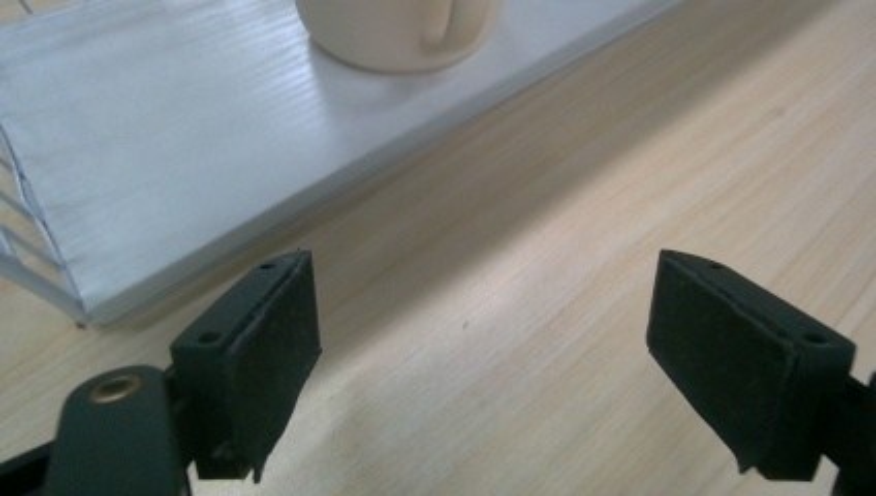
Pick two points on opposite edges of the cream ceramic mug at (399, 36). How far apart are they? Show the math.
Actual size ≈ 7.3 cm
Opposite edges: (310, 36), (486, 36)
Apparent size = 486 - 310 = 176 px
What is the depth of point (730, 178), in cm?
17.6
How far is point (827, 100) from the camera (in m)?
0.204
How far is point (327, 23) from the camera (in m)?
0.171
